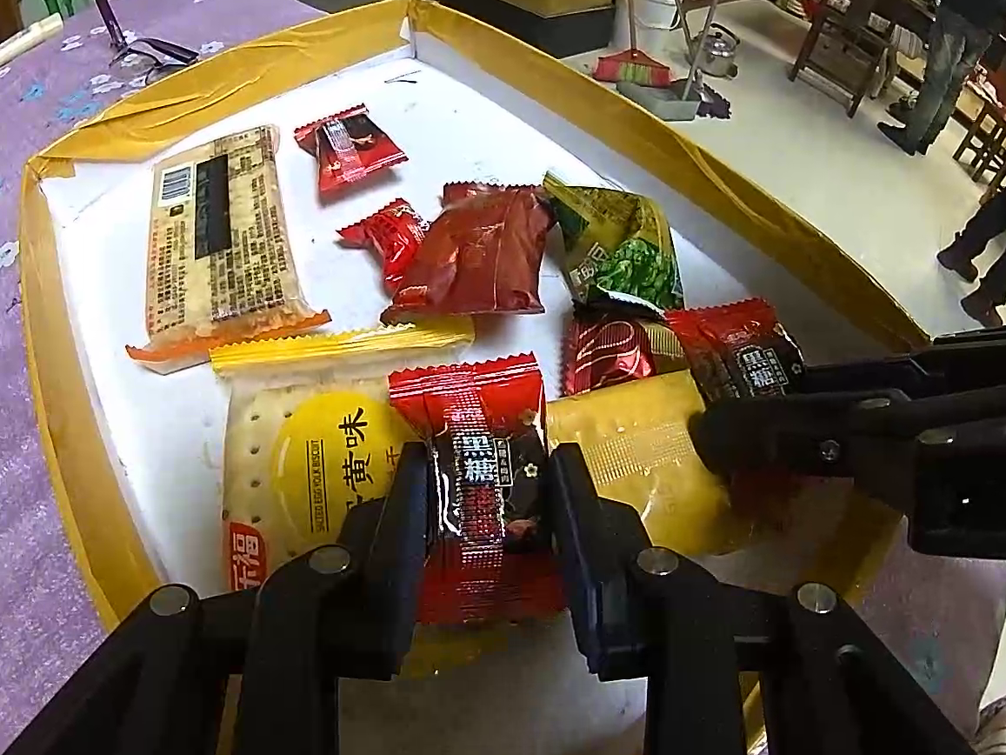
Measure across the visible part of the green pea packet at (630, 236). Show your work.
Physical size ≈ 3.7 cm
Endpoints: (566, 254), (670, 226)
Size in the image = √((670 - 566)² + (254 - 226)²) = 108 px
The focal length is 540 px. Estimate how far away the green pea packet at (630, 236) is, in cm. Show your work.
Distance = focal length × physical size / size in the image = 540 × 3.7 / 108 = 18.5 cm
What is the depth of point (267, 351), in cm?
15.2
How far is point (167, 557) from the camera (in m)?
0.125
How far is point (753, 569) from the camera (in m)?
0.129
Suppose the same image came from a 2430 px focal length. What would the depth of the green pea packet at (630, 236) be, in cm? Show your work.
Distance = focal length × physical size / size in the image = 2430 × 3.7 / 108 = 83.2 cm
